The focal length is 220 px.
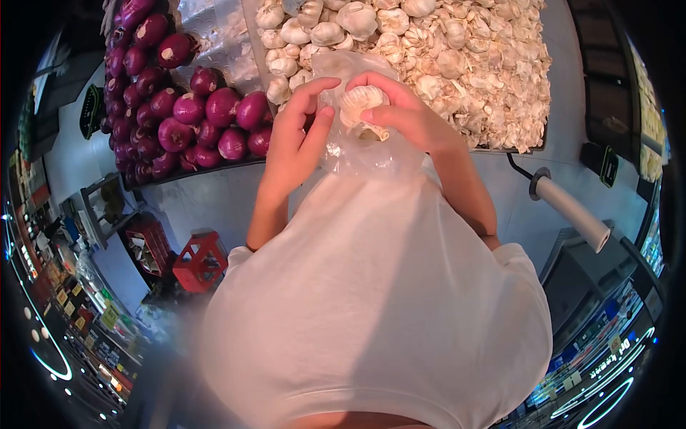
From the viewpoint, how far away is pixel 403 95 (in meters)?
0.214

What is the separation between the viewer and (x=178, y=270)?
156.1cm

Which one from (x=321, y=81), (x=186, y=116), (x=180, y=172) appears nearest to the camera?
(x=321, y=81)

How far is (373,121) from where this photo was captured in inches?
8.27

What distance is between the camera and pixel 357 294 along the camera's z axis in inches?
7.69

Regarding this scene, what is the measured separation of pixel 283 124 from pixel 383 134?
0.346ft

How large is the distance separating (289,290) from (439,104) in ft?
1.377

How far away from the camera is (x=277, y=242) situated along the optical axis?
280mm

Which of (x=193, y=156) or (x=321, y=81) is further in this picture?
(x=193, y=156)

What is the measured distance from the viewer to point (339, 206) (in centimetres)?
29.3

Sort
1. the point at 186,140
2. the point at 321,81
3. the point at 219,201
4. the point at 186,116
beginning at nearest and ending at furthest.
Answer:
the point at 321,81 → the point at 186,116 → the point at 186,140 → the point at 219,201

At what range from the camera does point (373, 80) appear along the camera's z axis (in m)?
0.221

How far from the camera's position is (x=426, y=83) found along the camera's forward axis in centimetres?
32.7

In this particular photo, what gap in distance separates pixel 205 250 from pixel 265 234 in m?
1.934

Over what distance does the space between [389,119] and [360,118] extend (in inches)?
1.33

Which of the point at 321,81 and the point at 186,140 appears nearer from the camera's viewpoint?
the point at 321,81

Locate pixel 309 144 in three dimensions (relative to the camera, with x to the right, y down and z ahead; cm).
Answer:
(-3.7, -7.9, 23.5)

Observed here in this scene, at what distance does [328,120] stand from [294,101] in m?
0.051

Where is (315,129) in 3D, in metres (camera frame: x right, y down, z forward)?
(-0.031, -0.096, 0.234)

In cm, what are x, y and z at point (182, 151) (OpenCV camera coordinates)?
(-44.7, -17.6, 47.6)

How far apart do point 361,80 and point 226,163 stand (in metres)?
0.440

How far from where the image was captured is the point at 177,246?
1.903 metres

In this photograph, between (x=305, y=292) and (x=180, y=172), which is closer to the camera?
(x=305, y=292)
